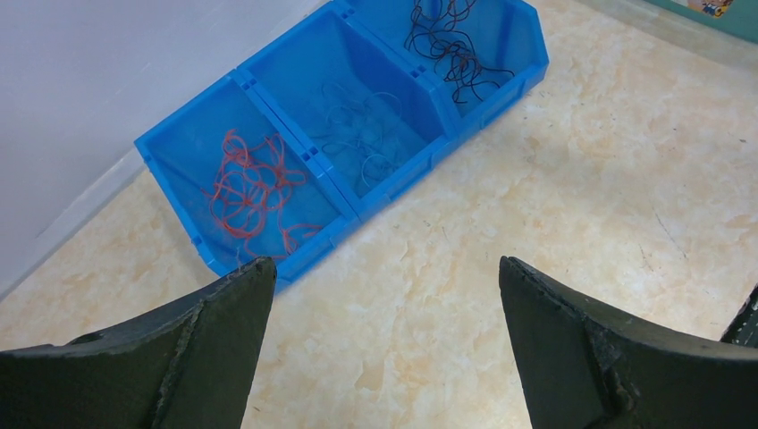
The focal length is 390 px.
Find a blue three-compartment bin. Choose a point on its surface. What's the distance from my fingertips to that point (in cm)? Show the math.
Where the fingertips would meet: at (385, 264), depth: about 14.9 cm
Blue three-compartment bin: at (343, 89), depth: about 57.3 cm
Forward = object depth - fingertip depth = 57.3 - 14.9 = 42.4 cm
Right of the fingertips: about -6.2 cm
Down from the fingertips: about -20.5 cm
Distance = sqrt(forward^2 + right^2 + down^2) = sqrt(42.4^2 + (-6.2)^2 + (-20.5)^2) = 47.5 cm
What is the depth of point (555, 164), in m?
0.48
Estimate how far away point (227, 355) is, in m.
0.10
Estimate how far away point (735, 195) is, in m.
0.43
